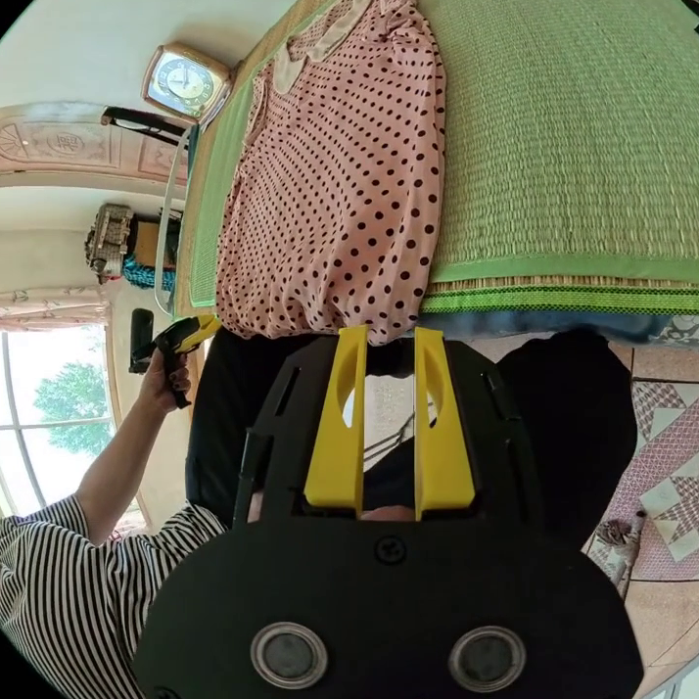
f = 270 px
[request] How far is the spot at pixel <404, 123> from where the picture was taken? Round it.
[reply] About 20 cm.
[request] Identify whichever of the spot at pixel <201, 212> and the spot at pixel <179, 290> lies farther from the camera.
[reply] The spot at pixel <179, 290>.
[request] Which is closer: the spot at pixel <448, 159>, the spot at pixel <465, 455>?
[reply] The spot at pixel <465, 455>.
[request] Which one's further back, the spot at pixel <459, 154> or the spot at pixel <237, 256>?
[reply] The spot at pixel <237, 256>.
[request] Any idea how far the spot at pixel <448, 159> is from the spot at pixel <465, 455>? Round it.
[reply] About 21 cm.
